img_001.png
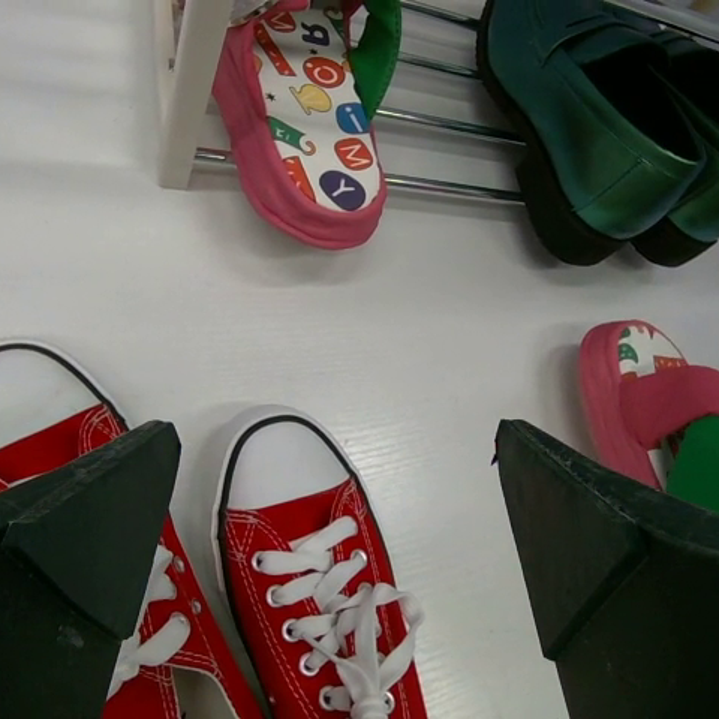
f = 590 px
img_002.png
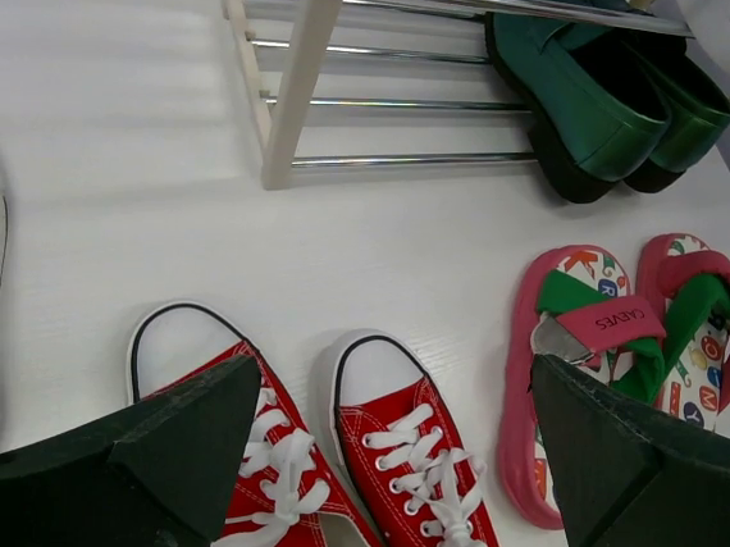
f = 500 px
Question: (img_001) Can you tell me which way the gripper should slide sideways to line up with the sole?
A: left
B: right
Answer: B

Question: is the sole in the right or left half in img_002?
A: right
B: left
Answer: A

